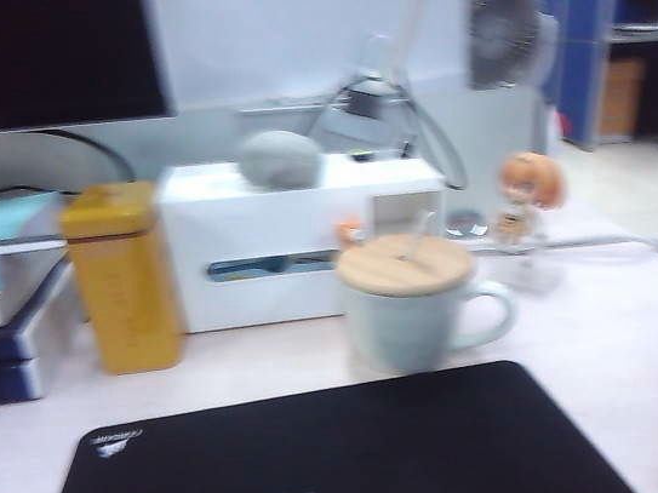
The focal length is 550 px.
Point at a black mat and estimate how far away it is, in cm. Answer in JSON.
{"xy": [354, 471], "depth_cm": 33.0}
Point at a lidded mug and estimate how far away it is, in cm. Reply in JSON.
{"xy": [410, 303], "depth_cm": 37.9}
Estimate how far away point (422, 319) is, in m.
0.387
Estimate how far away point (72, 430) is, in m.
0.384
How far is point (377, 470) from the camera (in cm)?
33.0
